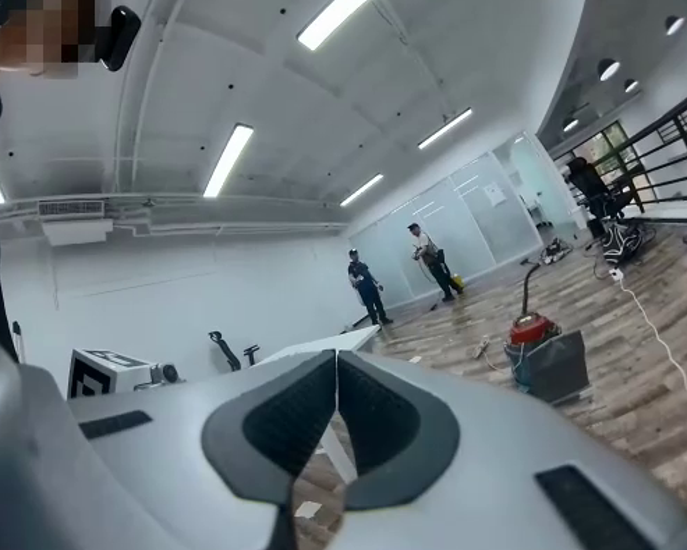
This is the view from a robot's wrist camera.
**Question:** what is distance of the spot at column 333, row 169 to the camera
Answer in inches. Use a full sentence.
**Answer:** In this image, the depth of the spot at column 333, row 169 is roughly 192.3 in.

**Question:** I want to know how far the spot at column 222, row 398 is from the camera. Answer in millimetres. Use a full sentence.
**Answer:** The distance from the camera to the spot at column 222, row 398 is 89 mm.

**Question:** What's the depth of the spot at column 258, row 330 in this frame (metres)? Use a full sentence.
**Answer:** The estimated depth of the spot at column 258, row 330 from the camera is 3.749 m.

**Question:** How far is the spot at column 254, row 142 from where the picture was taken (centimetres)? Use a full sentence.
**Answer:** The spot at column 254, row 142 has a depth from the camera of 300.4 cm.

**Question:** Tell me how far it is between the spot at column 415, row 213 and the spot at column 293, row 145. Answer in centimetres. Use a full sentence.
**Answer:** The distance of the spot at column 415, row 213 from the spot at column 293, row 145 is about 343.3 cm.

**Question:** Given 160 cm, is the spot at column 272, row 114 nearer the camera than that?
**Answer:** No

